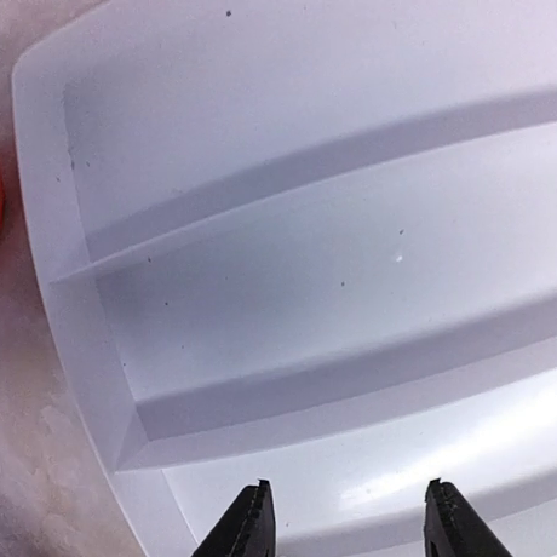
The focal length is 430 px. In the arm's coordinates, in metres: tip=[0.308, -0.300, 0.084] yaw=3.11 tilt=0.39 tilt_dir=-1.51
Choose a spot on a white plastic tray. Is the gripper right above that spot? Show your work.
White plastic tray: pixel (363, 251)
Going straight down, the gripper lands at: (354, 405)
Gap right in the image ~ 0.005 m
Gap up in the image ~ 0.061 m
Image right, in the arm's axes = (cos(yaw), sin(yaw)) = (cos(3.11), sin(3.11)) = (-1.000, 0.032)
Image up, in the arm's axes = (-sin(yaw), cos(yaw)) = (-0.032, -1.000)
Move = gap right * image right + gap up * image up = 0.005 * (-1.000, 0.032) + 0.061 * (-0.032, -1.000) = (-0.007, -0.061) m
New position = tip + move = (0.308, -0.300) + (-0.007, -0.061) = (0.301, -0.361) m
Distance to move = sqrt((-0.007)**2 + (-0.061)**2) = 0.061 m
Lined up (within 0.02 m)? 0.061 >= 0.02, so no
